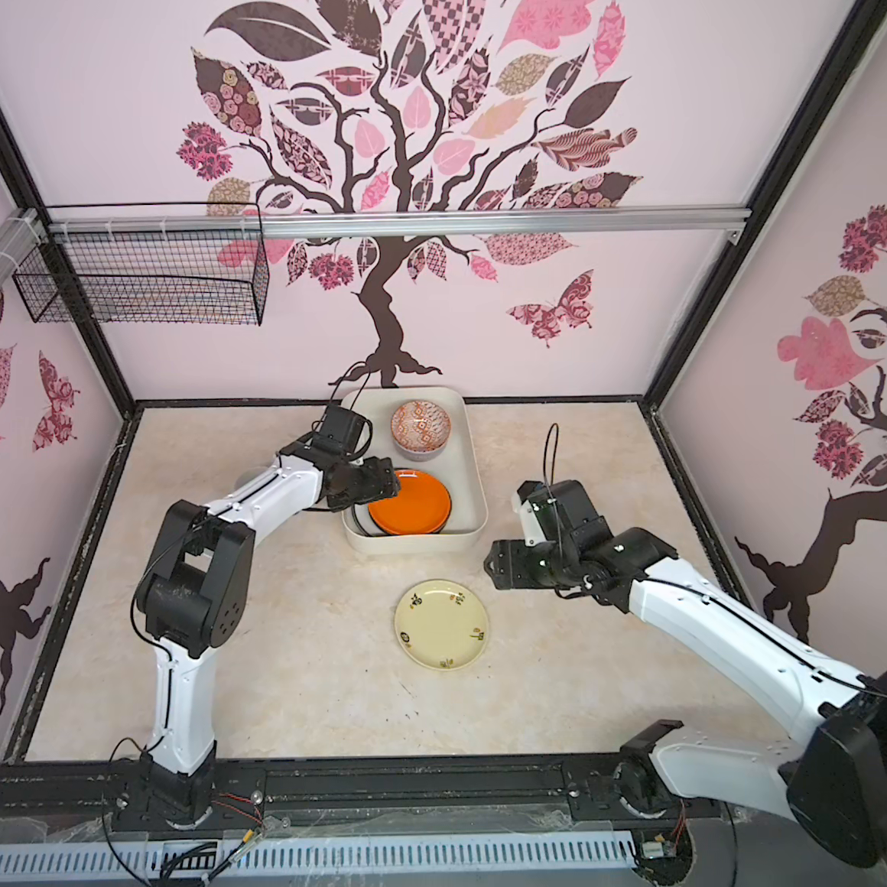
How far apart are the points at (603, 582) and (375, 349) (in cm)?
74.2
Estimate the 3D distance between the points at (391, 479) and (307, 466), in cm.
22.4
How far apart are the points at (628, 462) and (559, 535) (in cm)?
57.0
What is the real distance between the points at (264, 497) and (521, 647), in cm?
52.4
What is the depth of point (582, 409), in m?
1.230
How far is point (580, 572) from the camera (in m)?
0.603
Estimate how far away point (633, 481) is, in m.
1.103
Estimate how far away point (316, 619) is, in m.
0.923
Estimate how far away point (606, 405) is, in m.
1.229
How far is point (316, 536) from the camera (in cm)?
102.1
